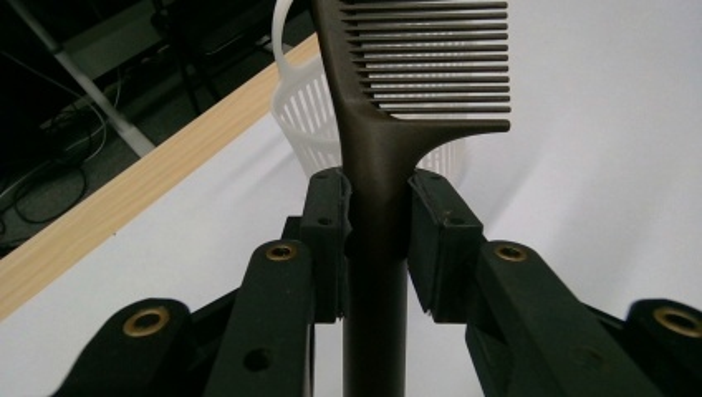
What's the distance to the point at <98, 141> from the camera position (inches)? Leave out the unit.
59.1
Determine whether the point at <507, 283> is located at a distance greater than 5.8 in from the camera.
Nope
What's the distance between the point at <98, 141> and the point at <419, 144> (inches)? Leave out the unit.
70.4
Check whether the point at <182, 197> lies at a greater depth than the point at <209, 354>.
Yep
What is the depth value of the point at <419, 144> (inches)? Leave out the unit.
3.9
